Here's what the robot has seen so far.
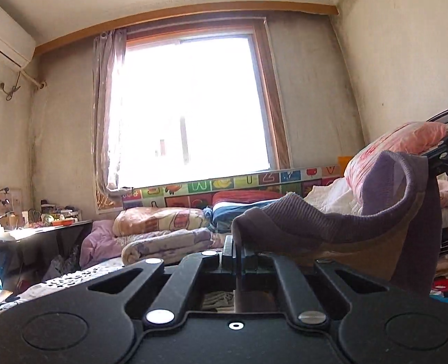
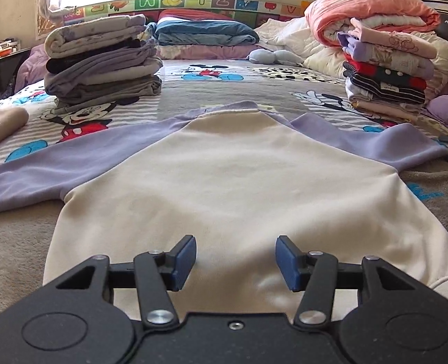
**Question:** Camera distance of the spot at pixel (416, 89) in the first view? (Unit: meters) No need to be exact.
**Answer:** 1.2 m.

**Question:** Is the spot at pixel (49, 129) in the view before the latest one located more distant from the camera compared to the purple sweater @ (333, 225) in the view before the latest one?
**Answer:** Yes.

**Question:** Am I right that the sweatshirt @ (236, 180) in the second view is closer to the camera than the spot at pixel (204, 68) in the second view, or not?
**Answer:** Yes.

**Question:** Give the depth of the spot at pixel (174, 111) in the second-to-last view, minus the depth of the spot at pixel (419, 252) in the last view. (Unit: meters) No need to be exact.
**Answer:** 1.9 m.

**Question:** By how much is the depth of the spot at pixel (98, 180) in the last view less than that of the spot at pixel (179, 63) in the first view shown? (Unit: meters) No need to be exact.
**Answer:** 1.9 m.

